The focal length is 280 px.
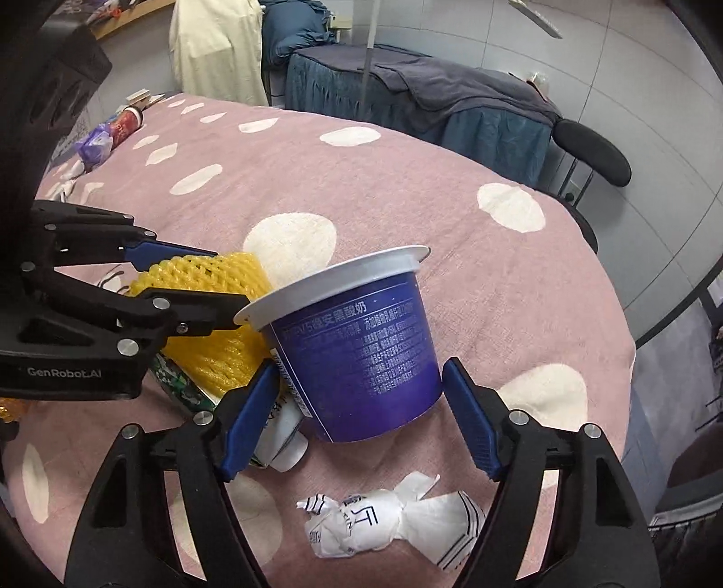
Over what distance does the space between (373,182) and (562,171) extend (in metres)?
0.956

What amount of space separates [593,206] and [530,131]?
415 mm

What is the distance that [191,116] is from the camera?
468mm

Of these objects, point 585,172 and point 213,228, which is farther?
point 585,172

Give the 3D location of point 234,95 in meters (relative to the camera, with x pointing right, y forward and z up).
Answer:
(-0.642, 1.017, 0.984)

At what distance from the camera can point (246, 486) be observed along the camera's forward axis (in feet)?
0.408

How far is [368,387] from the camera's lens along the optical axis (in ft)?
0.292

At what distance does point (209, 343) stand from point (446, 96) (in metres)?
0.681

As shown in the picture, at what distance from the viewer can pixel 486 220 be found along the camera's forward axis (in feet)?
0.621

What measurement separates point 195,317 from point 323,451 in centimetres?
9.8

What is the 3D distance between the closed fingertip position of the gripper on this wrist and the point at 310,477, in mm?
75

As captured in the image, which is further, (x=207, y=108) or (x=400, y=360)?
(x=207, y=108)

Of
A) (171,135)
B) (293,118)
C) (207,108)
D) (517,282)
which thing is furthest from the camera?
(207,108)

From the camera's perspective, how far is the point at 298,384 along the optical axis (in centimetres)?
9.6

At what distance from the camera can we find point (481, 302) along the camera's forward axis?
5.87 inches

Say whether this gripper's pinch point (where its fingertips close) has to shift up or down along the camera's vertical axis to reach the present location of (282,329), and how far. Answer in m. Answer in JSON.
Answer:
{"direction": "up", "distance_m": 0.024}

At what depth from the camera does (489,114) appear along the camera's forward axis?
0.542 metres

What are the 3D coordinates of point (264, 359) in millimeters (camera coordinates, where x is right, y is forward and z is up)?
(-45, 118, -30)

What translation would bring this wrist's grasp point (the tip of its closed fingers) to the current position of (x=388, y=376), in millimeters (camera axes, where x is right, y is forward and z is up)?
(7, -39, 9)

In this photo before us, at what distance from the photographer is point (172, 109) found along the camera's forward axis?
55.3 centimetres

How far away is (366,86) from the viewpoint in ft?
1.722

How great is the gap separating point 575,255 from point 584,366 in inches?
4.01

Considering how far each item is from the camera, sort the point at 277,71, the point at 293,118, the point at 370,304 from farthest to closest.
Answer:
the point at 277,71
the point at 293,118
the point at 370,304

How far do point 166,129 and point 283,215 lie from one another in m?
0.555

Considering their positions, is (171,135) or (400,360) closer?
(400,360)

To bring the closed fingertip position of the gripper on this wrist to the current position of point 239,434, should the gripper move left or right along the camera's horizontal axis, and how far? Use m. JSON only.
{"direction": "left", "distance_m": 0.039}

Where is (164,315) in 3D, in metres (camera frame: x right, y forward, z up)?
(-0.070, 0.080, -0.008)
